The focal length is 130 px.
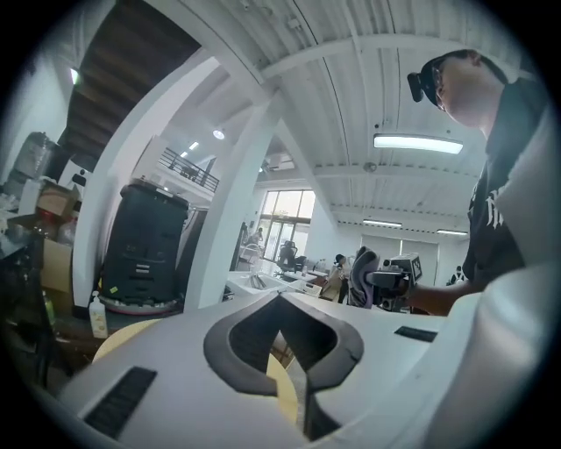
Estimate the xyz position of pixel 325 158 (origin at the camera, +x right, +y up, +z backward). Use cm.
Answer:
(80.4, 120.9, -216.3)

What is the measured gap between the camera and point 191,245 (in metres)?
1.251

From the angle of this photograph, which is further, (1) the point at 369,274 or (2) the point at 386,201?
(2) the point at 386,201

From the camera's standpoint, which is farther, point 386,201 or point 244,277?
point 386,201

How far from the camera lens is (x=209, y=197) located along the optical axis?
6.384 meters

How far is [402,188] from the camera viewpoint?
2.186m

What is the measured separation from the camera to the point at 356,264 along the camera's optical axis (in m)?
0.241

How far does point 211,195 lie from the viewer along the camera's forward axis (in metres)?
6.450

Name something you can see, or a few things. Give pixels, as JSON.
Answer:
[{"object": "ceiling strip lamp", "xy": [419, 142]}]

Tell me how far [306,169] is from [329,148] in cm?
54.2

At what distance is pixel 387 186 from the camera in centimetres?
232.6

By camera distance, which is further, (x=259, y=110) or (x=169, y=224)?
(x=259, y=110)

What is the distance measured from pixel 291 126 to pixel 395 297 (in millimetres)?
1971

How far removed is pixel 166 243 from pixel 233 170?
77.6 centimetres

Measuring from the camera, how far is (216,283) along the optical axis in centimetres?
89.1

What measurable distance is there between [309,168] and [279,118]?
3.776ft

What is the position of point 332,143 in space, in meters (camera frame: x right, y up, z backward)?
(0.808, 1.284, -1.799)

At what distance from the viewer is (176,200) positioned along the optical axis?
33.24 inches
